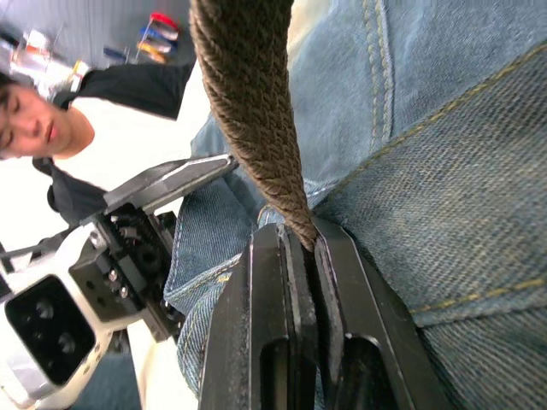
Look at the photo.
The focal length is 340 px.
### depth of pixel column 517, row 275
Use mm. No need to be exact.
62

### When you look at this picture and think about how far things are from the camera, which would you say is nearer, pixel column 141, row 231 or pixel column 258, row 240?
pixel column 258, row 240

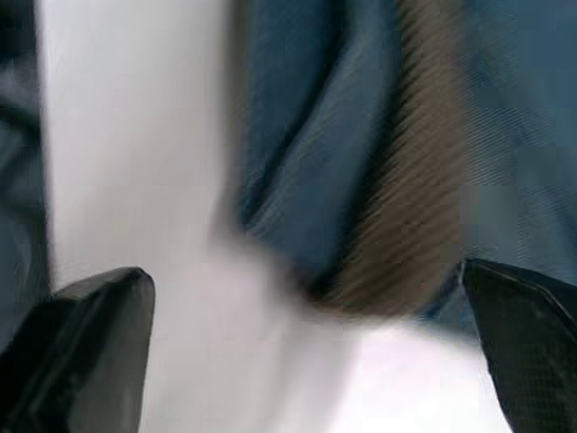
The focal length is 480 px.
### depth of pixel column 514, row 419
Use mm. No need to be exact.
81

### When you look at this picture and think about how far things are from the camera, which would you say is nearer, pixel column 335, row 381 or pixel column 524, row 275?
pixel column 524, row 275

